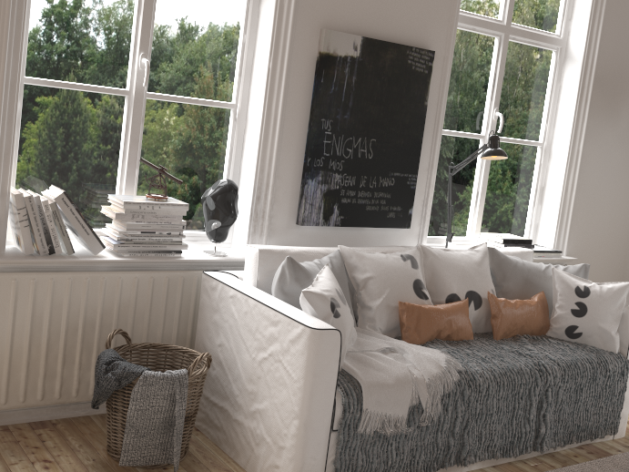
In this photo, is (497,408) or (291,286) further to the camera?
(497,408)

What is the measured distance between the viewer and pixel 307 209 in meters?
3.76

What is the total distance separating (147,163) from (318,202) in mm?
841

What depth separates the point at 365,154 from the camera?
389 centimetres

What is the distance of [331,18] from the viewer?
3.67 metres

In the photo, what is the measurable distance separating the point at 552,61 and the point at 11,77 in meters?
3.24

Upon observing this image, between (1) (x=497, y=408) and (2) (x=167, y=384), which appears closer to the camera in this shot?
(2) (x=167, y=384)

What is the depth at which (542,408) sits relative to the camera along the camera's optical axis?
3425mm

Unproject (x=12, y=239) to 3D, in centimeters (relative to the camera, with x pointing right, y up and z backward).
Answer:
(-121, -1, -325)

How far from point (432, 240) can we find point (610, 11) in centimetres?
178

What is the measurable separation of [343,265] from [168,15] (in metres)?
1.31

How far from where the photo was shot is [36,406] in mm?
3253

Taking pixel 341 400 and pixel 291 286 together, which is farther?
pixel 291 286

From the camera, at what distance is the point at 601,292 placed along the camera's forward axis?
379 cm

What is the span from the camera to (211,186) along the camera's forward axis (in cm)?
355

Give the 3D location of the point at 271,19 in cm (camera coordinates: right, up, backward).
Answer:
(-19, 96, -356)

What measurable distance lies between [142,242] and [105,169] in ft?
1.21

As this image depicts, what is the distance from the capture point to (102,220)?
347 centimetres

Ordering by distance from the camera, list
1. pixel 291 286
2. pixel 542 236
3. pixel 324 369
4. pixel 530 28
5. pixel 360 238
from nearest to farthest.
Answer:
pixel 324 369
pixel 291 286
pixel 360 238
pixel 530 28
pixel 542 236

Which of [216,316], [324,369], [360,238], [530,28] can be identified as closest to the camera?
[324,369]

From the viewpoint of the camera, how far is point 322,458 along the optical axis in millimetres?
2836

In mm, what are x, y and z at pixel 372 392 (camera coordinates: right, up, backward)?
(206, -551, -2882)

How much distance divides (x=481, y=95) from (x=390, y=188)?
3.28 feet
